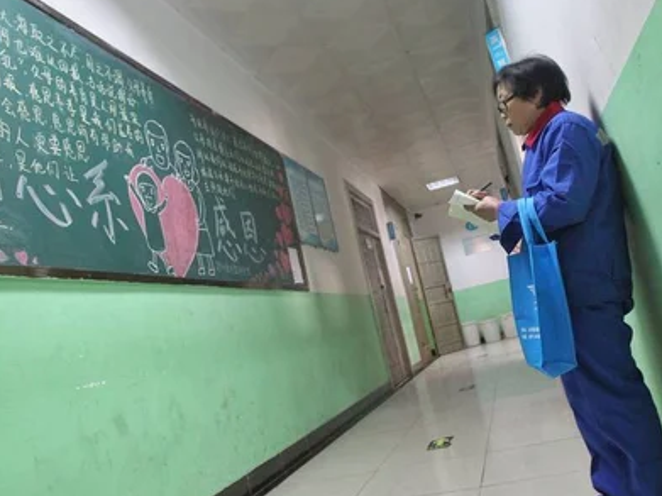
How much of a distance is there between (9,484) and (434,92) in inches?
199

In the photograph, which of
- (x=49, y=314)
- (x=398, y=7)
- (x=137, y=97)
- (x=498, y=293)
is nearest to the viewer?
(x=49, y=314)

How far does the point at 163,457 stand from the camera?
6.73 feet

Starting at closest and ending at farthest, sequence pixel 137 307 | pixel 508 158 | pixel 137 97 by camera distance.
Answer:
pixel 137 307, pixel 137 97, pixel 508 158

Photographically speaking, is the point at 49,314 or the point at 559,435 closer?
the point at 49,314

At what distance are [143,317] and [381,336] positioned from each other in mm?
3901

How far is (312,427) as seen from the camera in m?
3.41

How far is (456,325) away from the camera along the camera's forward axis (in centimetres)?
1004

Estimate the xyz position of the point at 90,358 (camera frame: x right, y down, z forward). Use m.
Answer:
(-0.82, 0.38, 1.86)

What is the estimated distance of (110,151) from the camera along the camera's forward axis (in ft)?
7.46

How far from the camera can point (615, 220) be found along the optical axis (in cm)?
129

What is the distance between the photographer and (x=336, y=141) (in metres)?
6.16

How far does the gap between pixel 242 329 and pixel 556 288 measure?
1.93 metres

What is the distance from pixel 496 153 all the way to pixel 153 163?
6.34m

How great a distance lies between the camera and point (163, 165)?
8.59 feet

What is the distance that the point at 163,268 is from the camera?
93.6 inches

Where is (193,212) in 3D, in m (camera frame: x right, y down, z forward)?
(-0.69, -0.18, 2.75)

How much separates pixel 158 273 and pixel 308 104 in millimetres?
3222

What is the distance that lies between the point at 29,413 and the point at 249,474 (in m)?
1.26

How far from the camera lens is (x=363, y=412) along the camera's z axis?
442 centimetres

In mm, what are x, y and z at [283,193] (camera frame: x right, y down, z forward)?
(-353, -402, 4069)

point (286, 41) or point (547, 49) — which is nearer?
point (547, 49)

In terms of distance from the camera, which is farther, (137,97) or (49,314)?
(137,97)
